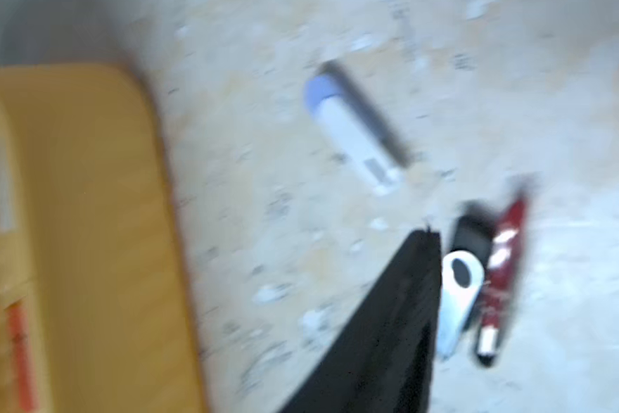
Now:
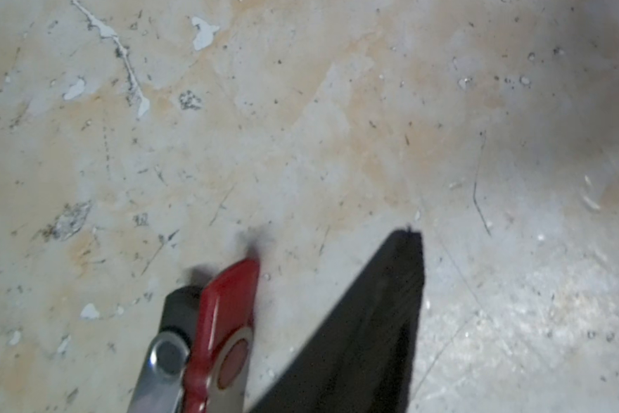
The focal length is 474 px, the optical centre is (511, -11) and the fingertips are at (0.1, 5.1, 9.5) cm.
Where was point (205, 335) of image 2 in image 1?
[497, 261]
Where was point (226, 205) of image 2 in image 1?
[497, 153]
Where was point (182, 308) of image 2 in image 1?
[470, 234]
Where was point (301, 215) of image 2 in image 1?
[566, 170]
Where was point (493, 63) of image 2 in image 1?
out of view
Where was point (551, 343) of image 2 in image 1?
out of view
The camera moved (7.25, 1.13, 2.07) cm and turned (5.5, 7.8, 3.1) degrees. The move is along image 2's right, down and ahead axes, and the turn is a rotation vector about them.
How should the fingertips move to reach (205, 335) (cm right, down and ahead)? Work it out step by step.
In image 1: (497, 261)
Lens distortion: small
With the camera's turn undone = (497, 261) rotated by (-5.5, -7.8, -3.1) degrees = (446, 331)
Parallax in x = 446 - 205 = 241 px
Pixels from centre = 446 - 511 = -65 px
Depth = (focal length * move right - pixels from centre * move ahead) / parallax = (474 * 7.25 - (-65) * 2.07) / 241 = (3436.5 - (-134.55)) / 241 = 3571.05 / 241 = 14.8 cm
Right of the camera ~ -9.6 cm
Down from the camera ~ 10.1 cm
Offset = (right, down, depth) - fingertips = (-9.6, 10.1, 14.8) - (0.1, 5.1, 9.5) = (-9.7, 5.0, 5.3) cm
Is that point where the fingertips would close? no
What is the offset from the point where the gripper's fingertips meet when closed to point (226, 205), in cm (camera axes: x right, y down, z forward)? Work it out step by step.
In image 1: (497, 153)
Lens distortion: small
With the camera's turn undone = (497, 153) rotated by (-5.5, -7.8, -3.1) degrees = (441, 211)
Parallax in x = 441 - 226 = 215 px
Pixels from centre = 441 - 511 = -70 px
Depth = (focal length * move right - pixels from centre * move ahead) / parallax = (474 * 7.25 - (-70) * 2.07) / 215 = (3436.5 - (-144.9)) / 215 = 3581.4 / 215 = 16.7 cm
Right of the camera ~ -10.1 cm
Down from the camera ~ 7.1 cm
Offset = (right, down, depth) - fingertips = (-10.1, 7.1, 16.7) - (0.1, 5.1, 9.5) = (-10.2, 2.0, 7.2) cm
Is that point where the fingertips would close? no
